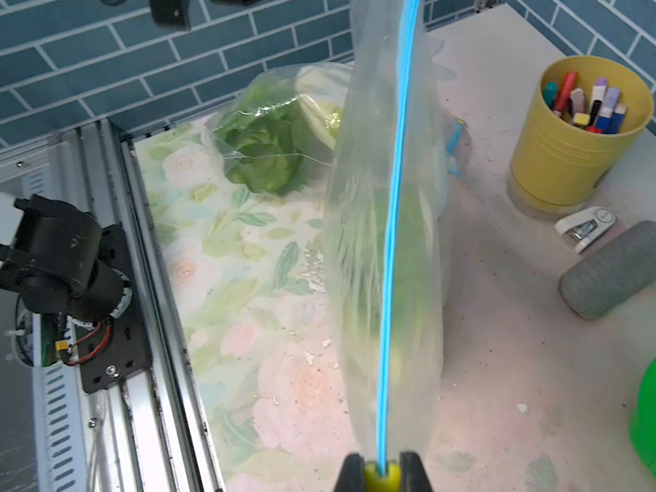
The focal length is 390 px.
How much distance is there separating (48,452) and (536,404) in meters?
0.51

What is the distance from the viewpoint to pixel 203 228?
0.55 meters

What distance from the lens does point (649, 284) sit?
427 millimetres

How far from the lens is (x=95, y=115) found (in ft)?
2.13

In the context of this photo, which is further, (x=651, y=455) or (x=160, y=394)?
(x=160, y=394)

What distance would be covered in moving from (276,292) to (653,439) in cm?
39.7

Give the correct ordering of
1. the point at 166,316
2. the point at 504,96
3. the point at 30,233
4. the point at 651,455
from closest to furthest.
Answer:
the point at 651,455 < the point at 30,233 < the point at 166,316 < the point at 504,96

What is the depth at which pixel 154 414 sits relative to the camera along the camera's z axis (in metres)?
0.44

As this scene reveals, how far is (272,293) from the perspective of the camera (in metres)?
0.49

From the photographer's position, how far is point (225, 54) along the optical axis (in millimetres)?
655

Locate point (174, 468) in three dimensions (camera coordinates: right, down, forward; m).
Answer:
(-0.154, 0.211, 0.418)

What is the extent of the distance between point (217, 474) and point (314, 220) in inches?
11.48

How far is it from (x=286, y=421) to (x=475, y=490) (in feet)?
0.66

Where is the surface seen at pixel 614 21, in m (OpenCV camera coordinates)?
(0.425, -0.311, 0.533)

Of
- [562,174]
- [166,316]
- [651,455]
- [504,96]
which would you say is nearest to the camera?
[651,455]

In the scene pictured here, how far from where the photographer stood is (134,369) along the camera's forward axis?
1.489 ft

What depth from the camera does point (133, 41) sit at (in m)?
0.59

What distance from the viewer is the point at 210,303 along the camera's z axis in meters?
0.49

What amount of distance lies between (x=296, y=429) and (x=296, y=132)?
31.4cm

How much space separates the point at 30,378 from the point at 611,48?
0.88 m

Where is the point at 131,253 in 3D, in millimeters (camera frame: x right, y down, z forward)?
(-244, 9, 524)

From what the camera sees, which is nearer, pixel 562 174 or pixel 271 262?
pixel 562 174

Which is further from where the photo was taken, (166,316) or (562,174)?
(166,316)
